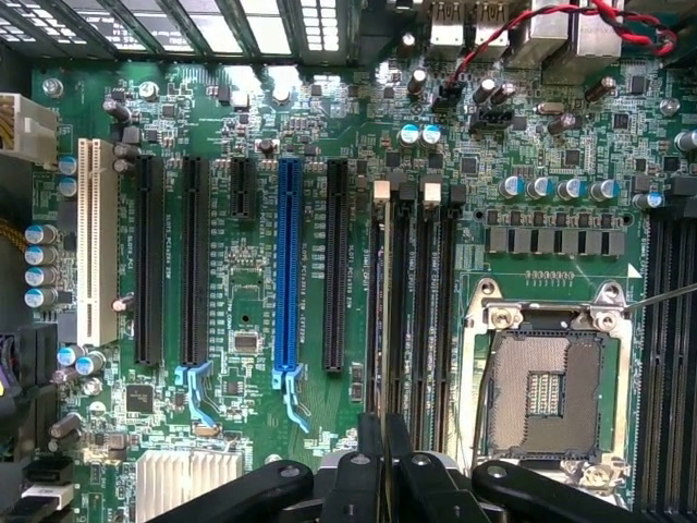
What is the distance between the camera and the point at column 380, row 327? I need it in centimeters. -> 19.0 cm
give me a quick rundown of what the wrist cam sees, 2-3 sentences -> A green motherboard fills most of the view, with a row of long expansion slots on the left and a CPU socket in a metal frame on the right. Black memory slots run on both sides of the socket, and red and black wires are at the top right. The black gripper reaches in from the bottom edge.
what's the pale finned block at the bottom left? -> It's a heatsink.
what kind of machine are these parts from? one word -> Computer
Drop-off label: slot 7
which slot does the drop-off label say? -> Slot 7
